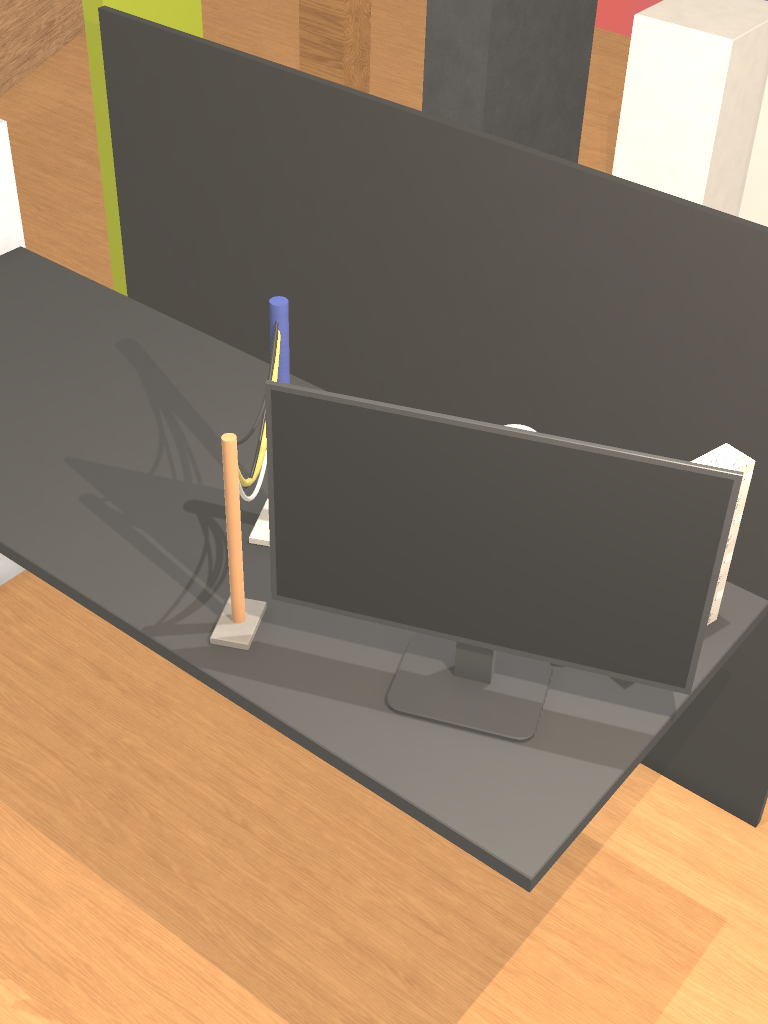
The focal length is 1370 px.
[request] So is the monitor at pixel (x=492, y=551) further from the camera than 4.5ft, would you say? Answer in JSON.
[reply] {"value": true}
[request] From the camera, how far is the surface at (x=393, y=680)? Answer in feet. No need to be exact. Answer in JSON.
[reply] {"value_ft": 7}
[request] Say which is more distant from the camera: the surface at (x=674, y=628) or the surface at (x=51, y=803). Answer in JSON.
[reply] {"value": "surface at (x=51, y=803)"}
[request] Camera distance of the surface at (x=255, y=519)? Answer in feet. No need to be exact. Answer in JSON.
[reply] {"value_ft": 8}
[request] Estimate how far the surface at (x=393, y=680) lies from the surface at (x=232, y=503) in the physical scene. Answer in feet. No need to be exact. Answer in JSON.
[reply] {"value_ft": 1}
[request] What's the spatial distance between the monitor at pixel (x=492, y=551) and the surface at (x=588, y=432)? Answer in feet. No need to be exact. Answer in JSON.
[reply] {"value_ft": 3}
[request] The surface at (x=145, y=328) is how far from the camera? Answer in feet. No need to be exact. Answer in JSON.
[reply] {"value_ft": 9}
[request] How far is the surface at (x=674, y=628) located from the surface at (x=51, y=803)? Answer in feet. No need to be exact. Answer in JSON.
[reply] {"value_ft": 5}
